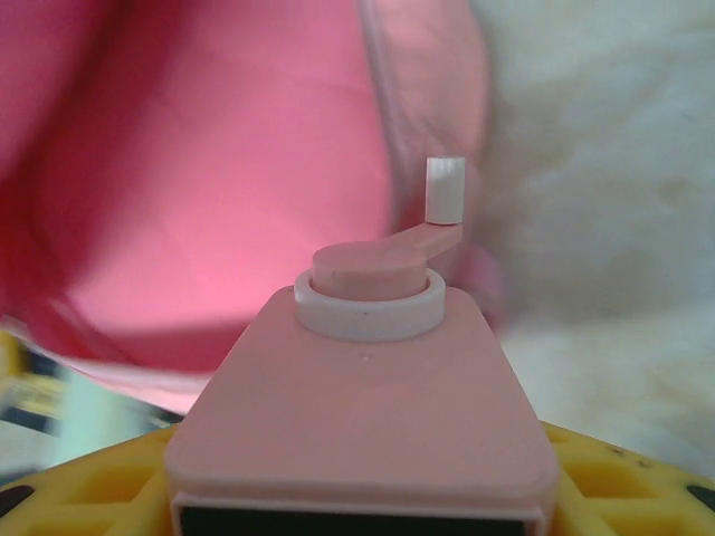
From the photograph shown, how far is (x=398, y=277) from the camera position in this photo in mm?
88

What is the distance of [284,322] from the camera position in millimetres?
94

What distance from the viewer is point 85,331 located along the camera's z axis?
248 mm

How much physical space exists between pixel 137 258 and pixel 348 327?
20.6cm

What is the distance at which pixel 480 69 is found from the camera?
0.732 ft

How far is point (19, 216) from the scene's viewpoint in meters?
0.251

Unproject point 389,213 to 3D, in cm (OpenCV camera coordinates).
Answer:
(1.6, -2.9, 21.9)

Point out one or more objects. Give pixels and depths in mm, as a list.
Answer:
- pink crank sharpener (363, 391): 70 mm

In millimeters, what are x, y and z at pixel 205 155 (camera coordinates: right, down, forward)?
(-86, -66, 247)

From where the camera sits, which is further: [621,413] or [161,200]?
[161,200]

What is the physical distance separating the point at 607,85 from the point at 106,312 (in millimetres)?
284

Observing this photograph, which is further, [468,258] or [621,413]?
[468,258]

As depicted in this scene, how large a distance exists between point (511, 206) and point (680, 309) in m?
0.082

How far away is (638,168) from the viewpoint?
189 mm

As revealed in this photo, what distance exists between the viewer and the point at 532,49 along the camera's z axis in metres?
0.219

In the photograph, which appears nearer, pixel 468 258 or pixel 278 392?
pixel 278 392

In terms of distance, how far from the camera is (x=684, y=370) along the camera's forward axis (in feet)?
0.561

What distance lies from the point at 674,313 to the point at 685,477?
0.447ft
